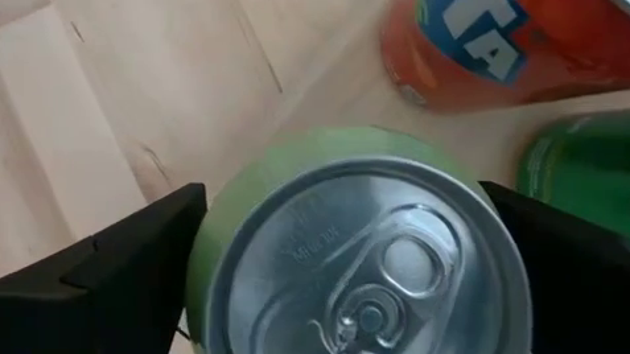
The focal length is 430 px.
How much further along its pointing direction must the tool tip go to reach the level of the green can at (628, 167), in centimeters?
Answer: 2.7
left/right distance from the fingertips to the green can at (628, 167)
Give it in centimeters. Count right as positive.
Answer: +9.4
